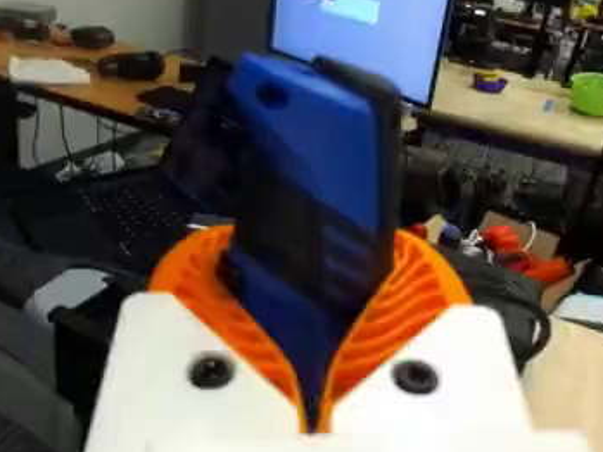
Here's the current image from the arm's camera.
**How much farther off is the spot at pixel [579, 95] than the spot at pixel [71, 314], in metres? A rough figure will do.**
About 1.9 metres.

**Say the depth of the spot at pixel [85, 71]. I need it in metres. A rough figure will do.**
About 1.8 metres.

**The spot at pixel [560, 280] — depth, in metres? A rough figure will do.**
About 1.1 metres.

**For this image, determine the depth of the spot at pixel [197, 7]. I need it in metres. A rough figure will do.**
About 3.4 metres.

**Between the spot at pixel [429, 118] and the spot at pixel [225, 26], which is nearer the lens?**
The spot at pixel [429, 118].

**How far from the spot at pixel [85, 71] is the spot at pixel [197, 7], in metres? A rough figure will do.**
About 1.8 metres.

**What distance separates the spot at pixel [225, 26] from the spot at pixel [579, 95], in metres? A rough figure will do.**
About 1.8 metres.

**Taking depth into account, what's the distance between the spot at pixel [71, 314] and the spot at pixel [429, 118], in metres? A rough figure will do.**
About 1.8 metres.

